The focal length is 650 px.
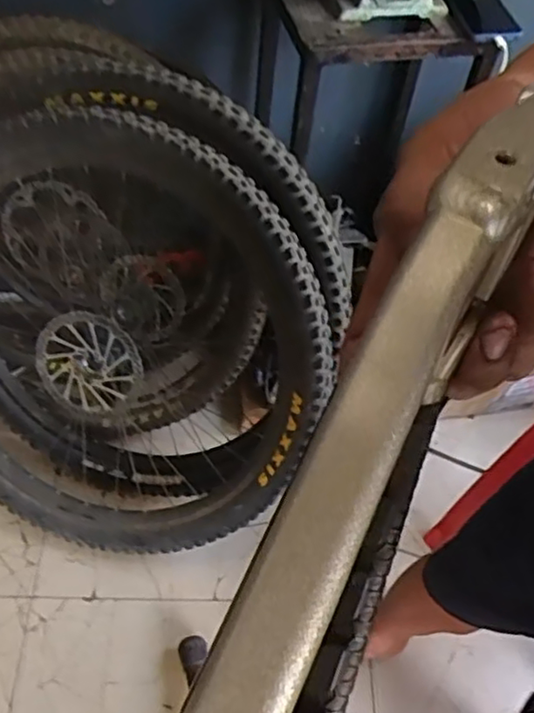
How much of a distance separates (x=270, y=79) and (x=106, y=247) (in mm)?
395

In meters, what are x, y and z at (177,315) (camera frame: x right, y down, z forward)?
(-0.153, -0.068, 1.117)

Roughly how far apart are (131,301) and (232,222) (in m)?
0.228

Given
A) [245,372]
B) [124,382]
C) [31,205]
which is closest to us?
[124,382]

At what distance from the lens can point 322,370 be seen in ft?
3.131

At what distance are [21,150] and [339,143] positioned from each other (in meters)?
0.641

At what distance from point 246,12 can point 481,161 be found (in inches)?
42.45

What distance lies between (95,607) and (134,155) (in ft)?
2.450

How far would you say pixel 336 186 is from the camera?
1.406 m

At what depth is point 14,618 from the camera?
1.081 metres

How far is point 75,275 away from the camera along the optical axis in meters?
1.151

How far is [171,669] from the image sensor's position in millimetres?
1047

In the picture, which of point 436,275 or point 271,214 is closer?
point 436,275

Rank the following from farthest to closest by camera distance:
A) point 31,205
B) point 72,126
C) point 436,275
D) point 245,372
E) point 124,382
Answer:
point 245,372 → point 31,205 → point 124,382 → point 72,126 → point 436,275

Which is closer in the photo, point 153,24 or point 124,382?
point 124,382

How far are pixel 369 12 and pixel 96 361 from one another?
0.636 m

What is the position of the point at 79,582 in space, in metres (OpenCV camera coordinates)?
(-0.333, 0.401, 1.122)

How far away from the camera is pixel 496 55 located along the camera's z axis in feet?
3.071

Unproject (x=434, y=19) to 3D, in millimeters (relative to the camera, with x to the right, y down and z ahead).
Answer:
(239, -477, 974)

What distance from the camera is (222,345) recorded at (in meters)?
1.199

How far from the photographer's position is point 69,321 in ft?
3.210

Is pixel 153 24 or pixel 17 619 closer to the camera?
pixel 17 619

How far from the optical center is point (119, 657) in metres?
1.056
